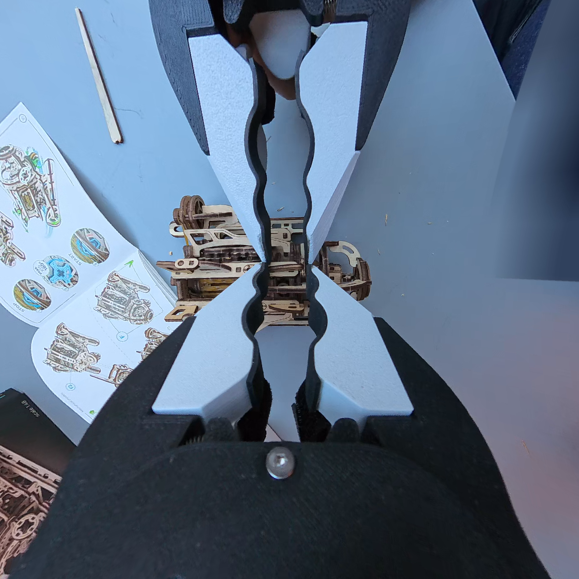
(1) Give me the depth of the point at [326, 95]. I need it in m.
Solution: It's roughly 0.100 m from the lens.
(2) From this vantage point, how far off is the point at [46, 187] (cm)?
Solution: Looks like 21.9 cm.
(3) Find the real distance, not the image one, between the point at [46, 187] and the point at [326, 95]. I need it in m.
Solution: My estimate is 0.260 m.
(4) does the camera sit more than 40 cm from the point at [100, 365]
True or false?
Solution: False
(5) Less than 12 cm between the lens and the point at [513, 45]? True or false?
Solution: False
